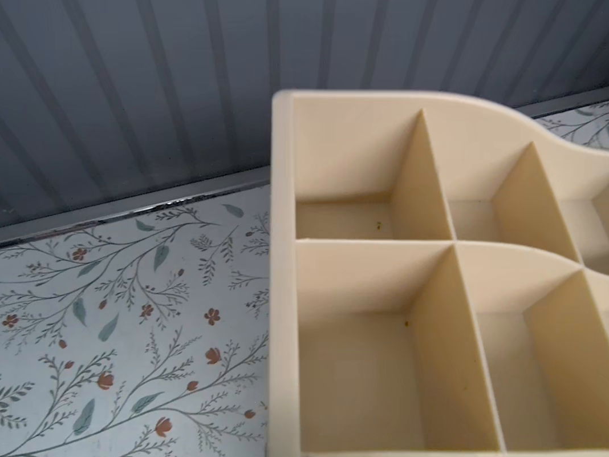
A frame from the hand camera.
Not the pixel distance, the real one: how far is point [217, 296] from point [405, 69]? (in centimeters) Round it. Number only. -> 33
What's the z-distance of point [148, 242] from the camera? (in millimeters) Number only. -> 433
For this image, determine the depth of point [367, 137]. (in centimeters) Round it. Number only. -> 18
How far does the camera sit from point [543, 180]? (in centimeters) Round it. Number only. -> 19
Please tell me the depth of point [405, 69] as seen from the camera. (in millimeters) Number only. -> 482
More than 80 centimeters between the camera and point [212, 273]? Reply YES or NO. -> NO
